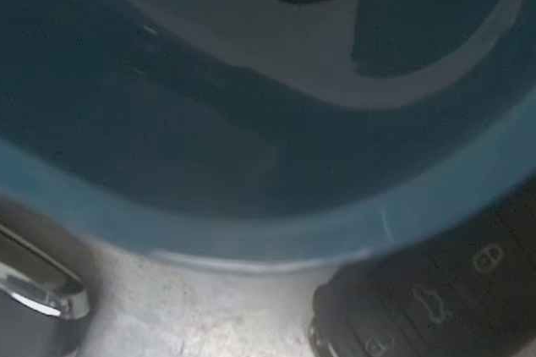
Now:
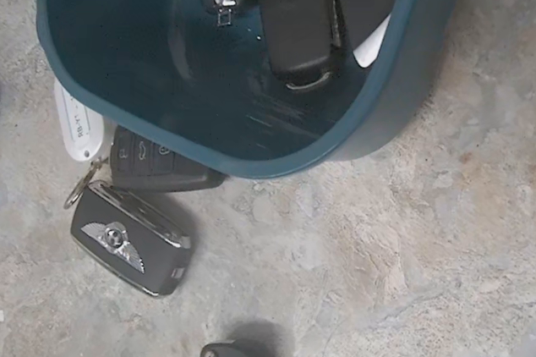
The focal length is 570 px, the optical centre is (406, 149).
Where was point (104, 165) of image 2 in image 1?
out of view
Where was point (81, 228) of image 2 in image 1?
out of view
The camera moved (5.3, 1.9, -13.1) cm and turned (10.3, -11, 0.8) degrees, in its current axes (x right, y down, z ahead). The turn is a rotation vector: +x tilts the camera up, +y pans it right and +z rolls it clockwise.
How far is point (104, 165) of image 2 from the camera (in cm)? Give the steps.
Same point in image 1: out of view, so can't triangulate
Estimated depth ≈ 30.7 cm
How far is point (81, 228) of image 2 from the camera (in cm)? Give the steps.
Same point in image 1: out of view, so can't triangulate
Estimated depth ≈ 28.5 cm
